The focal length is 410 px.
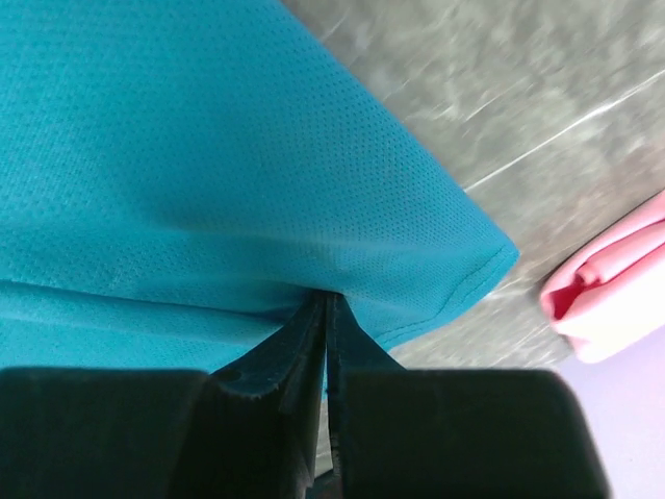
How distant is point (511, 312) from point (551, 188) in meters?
0.109

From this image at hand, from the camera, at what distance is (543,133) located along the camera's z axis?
0.452ft

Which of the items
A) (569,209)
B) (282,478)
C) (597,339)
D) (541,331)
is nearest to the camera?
(282,478)

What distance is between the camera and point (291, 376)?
7.5 centimetres

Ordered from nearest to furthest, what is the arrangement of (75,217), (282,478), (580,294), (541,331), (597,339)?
(282,478) < (75,217) < (580,294) < (597,339) < (541,331)

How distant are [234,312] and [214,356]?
0.022m

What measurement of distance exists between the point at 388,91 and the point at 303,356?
67 mm

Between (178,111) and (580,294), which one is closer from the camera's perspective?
(178,111)

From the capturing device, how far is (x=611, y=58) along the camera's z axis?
4.90 inches

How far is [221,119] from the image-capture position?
86 mm

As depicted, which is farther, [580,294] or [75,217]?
[580,294]

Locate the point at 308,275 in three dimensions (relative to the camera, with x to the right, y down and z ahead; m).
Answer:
(-0.008, 0.008, 0.131)

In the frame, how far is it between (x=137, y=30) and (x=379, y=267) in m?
0.096

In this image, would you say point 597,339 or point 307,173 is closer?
point 307,173

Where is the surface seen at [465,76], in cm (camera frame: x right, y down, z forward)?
(3.5, -4.6, 10.7)

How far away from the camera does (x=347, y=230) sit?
4.67 inches

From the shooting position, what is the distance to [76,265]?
3.86 inches

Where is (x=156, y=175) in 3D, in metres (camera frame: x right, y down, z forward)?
(-0.038, -0.016, 0.090)

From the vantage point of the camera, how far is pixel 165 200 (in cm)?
9.4

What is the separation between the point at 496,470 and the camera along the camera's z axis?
0.093 feet

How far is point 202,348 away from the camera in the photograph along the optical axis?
138 millimetres

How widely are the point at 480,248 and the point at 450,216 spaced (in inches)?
1.20
